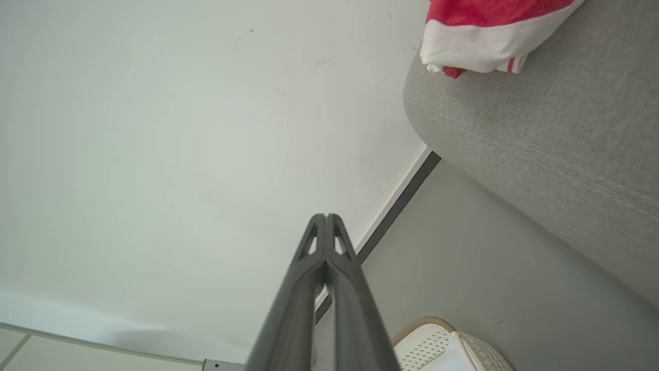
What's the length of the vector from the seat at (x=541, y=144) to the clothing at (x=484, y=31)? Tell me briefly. Best guess: 9.4 centimetres.
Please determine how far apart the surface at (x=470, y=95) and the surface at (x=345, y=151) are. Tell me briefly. ~44.9 centimetres
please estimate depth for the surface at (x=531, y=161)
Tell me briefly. 19.2 centimetres, roughly.
